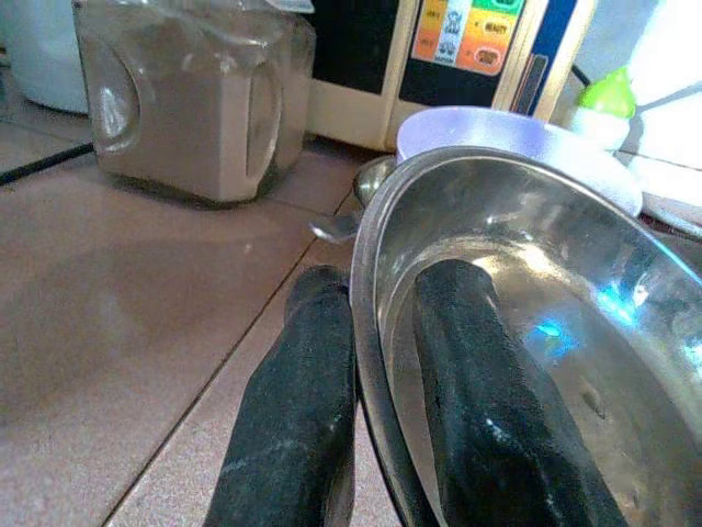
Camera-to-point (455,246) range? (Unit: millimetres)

164 millimeters

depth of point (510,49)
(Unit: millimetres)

318 millimeters

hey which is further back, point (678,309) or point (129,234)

point (129,234)

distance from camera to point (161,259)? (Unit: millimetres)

238 millimeters

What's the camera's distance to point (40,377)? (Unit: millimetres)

168 millimeters

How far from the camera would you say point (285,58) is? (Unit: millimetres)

261 millimeters

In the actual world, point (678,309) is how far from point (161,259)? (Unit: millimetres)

241 millimeters

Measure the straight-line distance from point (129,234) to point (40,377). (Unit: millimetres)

103 millimeters

